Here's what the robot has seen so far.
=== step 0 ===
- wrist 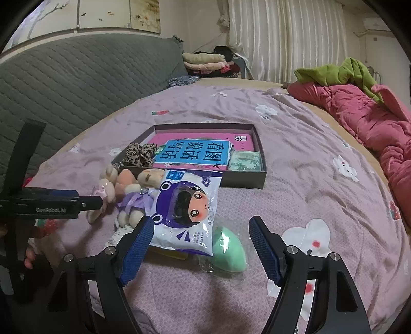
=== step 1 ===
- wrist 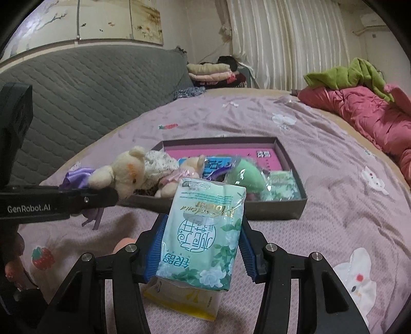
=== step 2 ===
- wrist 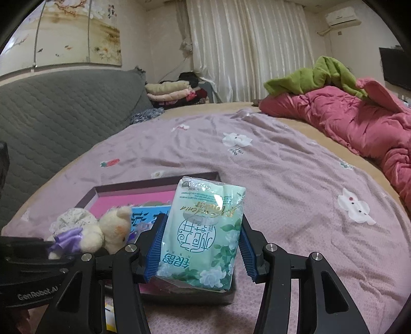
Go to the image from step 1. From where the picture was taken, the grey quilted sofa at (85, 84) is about 511 millimetres away.
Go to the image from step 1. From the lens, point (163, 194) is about 210 millimetres away.
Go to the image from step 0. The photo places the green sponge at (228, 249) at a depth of 147 millimetres.
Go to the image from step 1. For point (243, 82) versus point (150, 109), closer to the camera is point (150, 109).
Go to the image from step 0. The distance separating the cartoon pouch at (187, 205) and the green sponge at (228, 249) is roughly 63 millimetres.
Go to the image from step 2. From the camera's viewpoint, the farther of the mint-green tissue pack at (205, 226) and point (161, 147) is point (161, 147).
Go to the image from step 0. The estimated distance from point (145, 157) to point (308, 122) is 558 millimetres.
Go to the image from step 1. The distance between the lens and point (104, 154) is 436 millimetres.
